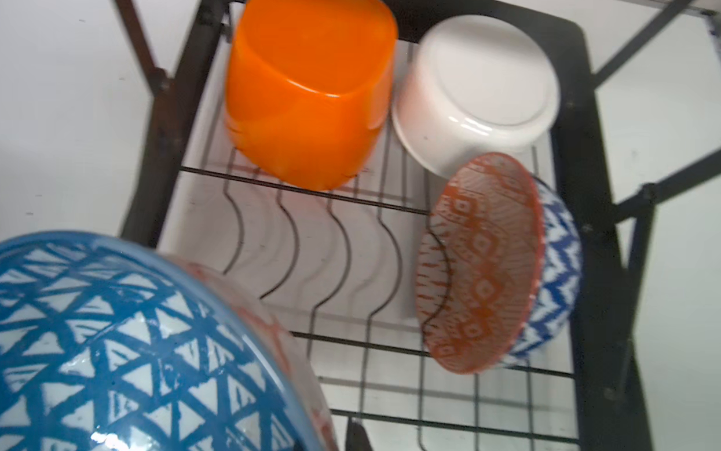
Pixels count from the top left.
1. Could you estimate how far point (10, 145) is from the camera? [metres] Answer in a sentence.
Point (10, 145) has a depth from the camera of 0.254 m.
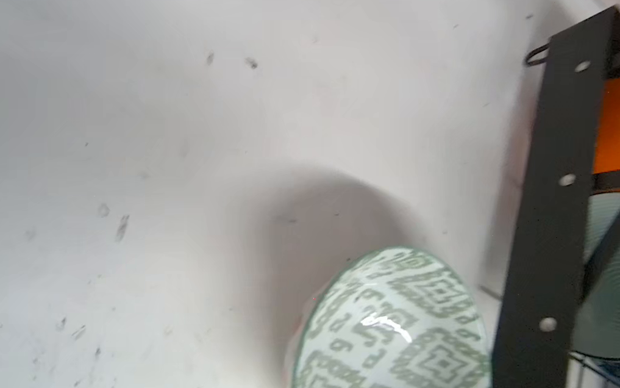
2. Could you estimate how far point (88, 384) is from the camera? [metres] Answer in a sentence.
Point (88, 384) has a depth from the camera of 0.178 m.
